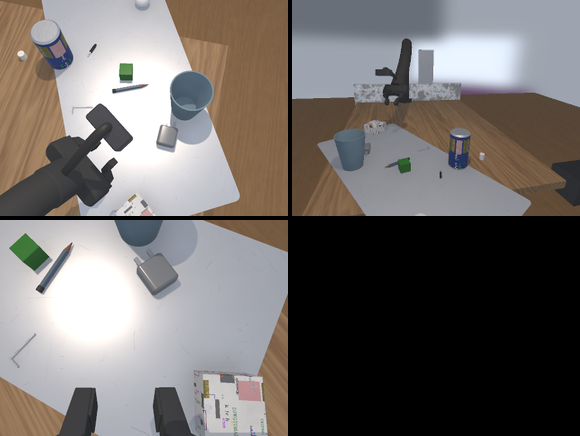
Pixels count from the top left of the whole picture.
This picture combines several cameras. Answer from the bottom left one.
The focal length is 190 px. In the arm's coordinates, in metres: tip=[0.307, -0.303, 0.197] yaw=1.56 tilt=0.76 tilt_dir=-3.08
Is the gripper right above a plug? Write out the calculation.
Plug: at (156, 272)
Spot straight below the gripper: (133, 369)
Gap right in the image ≈ 0.033 m
Gap up in the image ≈ 0.128 m
Image right, in the arm's axes = (cos(yaw), sin(yaw)) = (cos(1.56), sin(1.56)) = (0.011, 1.000)
Image up, in the arm's axes = (-sin(yaw), cos(yaw)) = (-1.000, 0.011)
Move = gap right × image right + gap up × image up = 0.033 × (0.011, 1.000) + 0.128 × (-1.000, 0.011) = (-0.128, 0.034) m
New position = tip + move = (0.307, -0.303) + (-0.128, 0.034) = (0.179, -0.269) m
Distance to move = √((-0.128)² + 0.034²) = 0.132 m
Lined up (within 0.02 m)? 0.132 ≥ 0.02, so no
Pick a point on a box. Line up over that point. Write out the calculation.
Box: at (230, 409)
Spot straight below the gripper: (133, 369)
Gap right in the image ≈ 0.107 m
Gap up in the image ≈ -0.038 m
Image right, in the arm's axes = (cos(yaw), sin(yaw)) = (cos(1.56), sin(1.56)) = (0.011, 1.000)
Image up, in the arm's axes = (-sin(yaw), cos(yaw)) = (-1.000, 0.011)
Move = gap right × image right + gap up × image up = 0.107 × (0.011, 1.000) + (-0.038) × (-1.000, 0.011) = (0.039, 0.107) m
New position = tip + move = (0.307, -0.303) + (0.039, 0.107) = (0.346, -0.196) m
Distance to move = √(0.039² + 0.107²) = 0.114 m
Lined up before the move (within 0.02 m)? 0.114 ≥ 0.02, so no
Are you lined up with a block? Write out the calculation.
Block: at (29, 252)
Spot straight below the gripper: (133, 369)
Gap right in the image ≈ -0.145 m
Gap up in the image ≈ 0.161 m
Image right, in the arm's axes = (cos(yaw), sin(yaw)) = (cos(1.56), sin(1.56)) = (0.011, 1.000)
Image up, in the arm's axes = (-sin(yaw), cos(yaw)) = (-1.000, 0.011)
Move = gap right × image right + gap up × image up = -0.145 × (0.011, 1.000) + 0.161 × (-1.000, 0.011) = (-0.163, -0.143) m
New position = tip + move = (0.307, -0.303) + (-0.163, -0.143) = (0.144, -0.446) m
Distance to move = √((-0.163)² + (-0.143)²) = 0.217 m
Lined up (within 0.02 m)? 0.217 ≥ 0.02, so no
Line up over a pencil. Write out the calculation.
Pencil: at (54, 269)
Spot straight below the gripper: (133, 369)
Gap right in the image ≈ -0.119 m
Gap up in the image ≈ 0.146 m
Image right, in the arm's axes = (cos(yaw), sin(yaw)) = (cos(1.56), sin(1.56)) = (0.011, 1.000)
Image up, in the arm's axes = (-sin(yaw), cos(yaw)) = (-1.000, 0.011)
Move = gap right × image right + gap up × image up = -0.119 × (0.011, 1.000) + 0.146 × (-1.000, 0.011) = (-0.147, -0.117) m
New position = tip + move = (0.307, -0.303) + (-0.147, -0.117) = (0.160, -0.420) m
Distance to move = √((-0.147)² + (-0.117)²) = 0.188 m
Lined up before the move (within 0.02 m)? 0.188 ≥ 0.02, so no
